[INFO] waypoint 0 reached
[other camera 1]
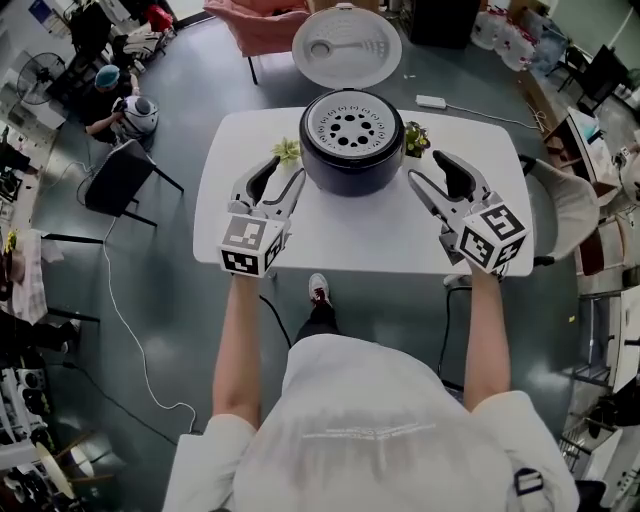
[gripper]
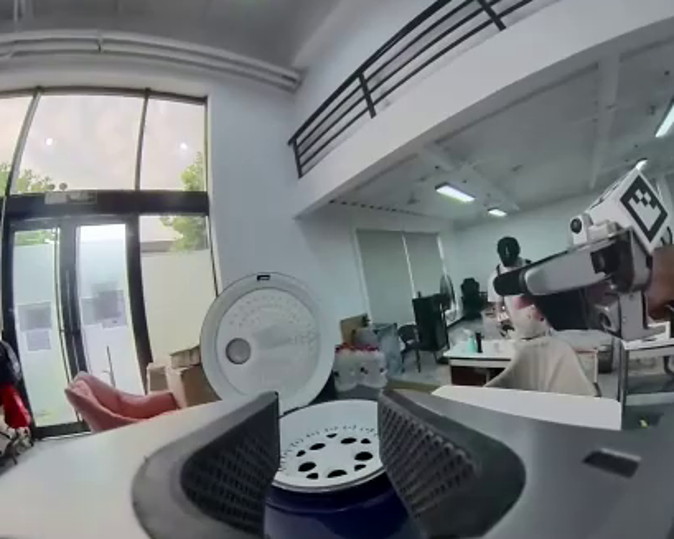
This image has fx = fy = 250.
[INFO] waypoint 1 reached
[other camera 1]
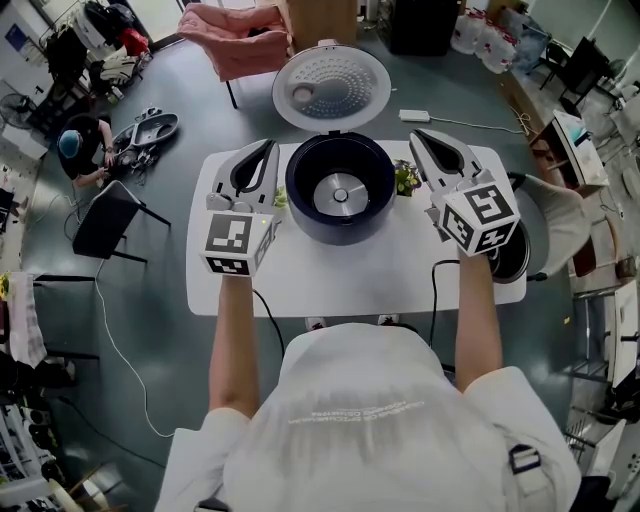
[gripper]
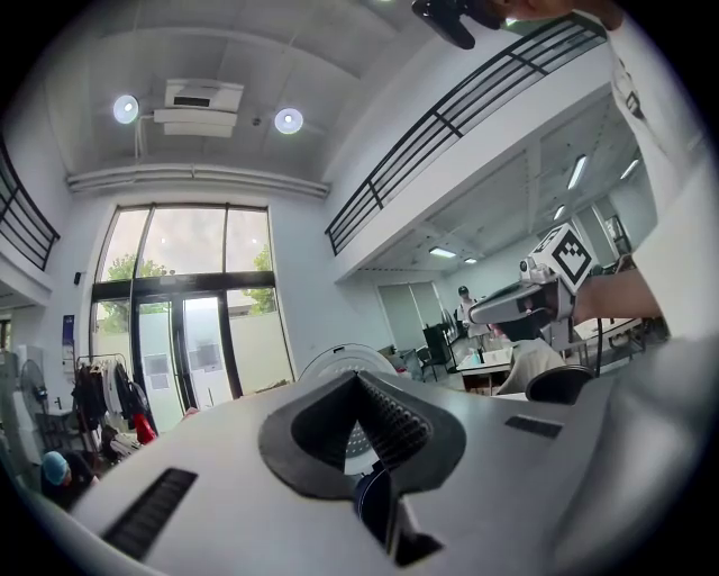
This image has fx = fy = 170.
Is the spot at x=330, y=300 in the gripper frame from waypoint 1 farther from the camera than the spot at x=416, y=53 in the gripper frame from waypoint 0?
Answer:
Yep.
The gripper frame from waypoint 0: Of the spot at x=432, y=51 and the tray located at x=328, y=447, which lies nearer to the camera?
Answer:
The tray located at x=328, y=447.
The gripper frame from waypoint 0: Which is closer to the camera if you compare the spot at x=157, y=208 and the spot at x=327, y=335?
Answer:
The spot at x=327, y=335.
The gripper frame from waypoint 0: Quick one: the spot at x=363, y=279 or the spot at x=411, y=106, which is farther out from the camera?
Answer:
The spot at x=363, y=279.
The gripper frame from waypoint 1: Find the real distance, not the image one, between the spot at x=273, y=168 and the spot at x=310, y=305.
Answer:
Approx. 3.44 m.
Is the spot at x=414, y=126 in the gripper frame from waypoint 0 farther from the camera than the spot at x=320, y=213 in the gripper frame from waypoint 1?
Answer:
Nope.
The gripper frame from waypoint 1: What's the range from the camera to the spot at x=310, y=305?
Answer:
Approx. 3.15 m.
